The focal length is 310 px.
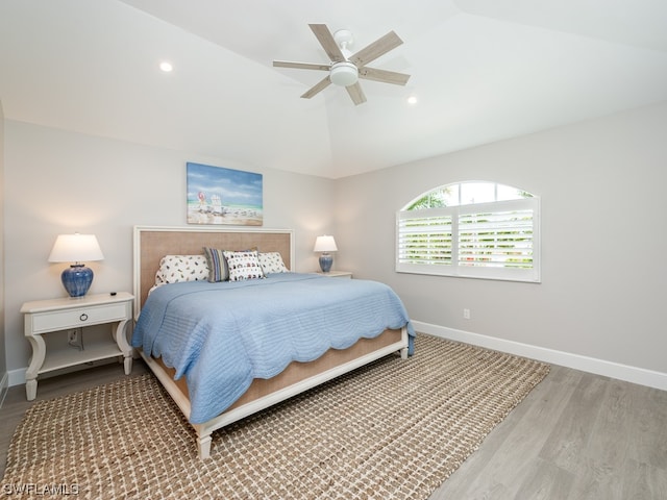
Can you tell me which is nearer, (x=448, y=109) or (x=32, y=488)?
(x=32, y=488)

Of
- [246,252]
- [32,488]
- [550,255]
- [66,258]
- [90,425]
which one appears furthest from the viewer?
[246,252]

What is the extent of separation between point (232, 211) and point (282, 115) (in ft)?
4.68

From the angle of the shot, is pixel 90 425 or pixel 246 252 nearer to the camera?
pixel 90 425

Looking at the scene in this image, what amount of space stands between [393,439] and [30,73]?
390 cm

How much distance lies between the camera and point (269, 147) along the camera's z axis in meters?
4.20

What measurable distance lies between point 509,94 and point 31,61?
406cm

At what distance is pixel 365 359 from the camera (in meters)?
2.84

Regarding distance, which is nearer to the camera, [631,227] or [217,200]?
[631,227]

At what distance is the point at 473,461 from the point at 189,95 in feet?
12.5

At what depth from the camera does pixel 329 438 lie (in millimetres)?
1969

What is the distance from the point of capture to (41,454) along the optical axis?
179 cm

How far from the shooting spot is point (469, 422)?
2143 millimetres

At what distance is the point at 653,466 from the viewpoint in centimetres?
172

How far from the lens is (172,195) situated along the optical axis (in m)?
3.70

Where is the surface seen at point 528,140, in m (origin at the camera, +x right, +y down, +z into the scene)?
(2.10, -1.18, 3.31)

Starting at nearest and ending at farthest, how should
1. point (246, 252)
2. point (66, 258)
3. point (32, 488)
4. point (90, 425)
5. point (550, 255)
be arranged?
1. point (32, 488)
2. point (90, 425)
3. point (66, 258)
4. point (550, 255)
5. point (246, 252)

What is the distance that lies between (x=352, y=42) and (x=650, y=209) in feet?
9.48

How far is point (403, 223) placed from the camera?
450 centimetres

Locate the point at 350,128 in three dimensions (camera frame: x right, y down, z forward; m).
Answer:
(0.23, -1.60, 4.06)

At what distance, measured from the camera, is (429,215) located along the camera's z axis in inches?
165

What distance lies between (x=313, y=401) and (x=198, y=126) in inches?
123

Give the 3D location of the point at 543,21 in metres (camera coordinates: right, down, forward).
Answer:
(1.50, -1.63, 2.20)
